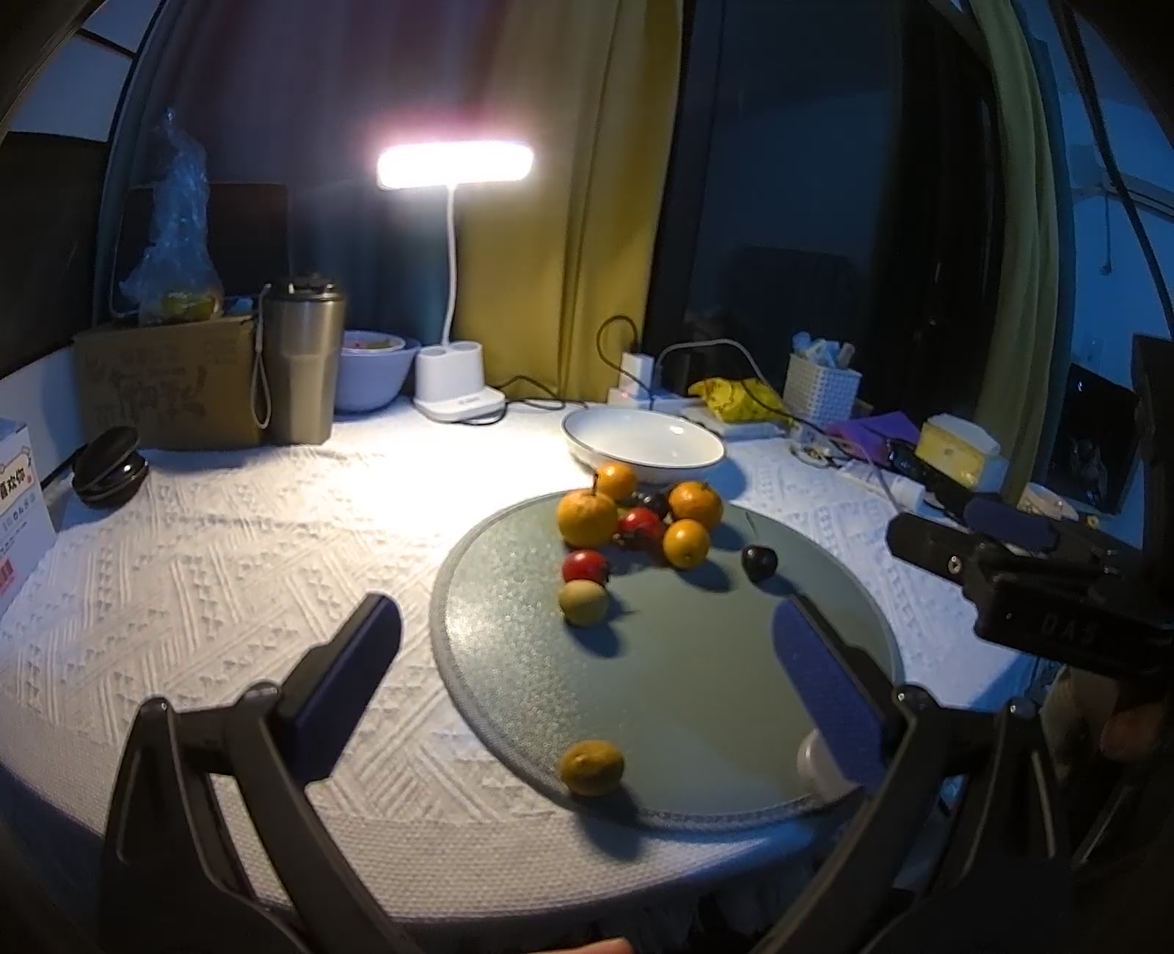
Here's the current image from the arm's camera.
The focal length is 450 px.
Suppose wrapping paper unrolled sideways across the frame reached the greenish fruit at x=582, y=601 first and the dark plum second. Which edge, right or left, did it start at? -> left
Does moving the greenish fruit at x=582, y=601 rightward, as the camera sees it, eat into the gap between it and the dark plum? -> yes
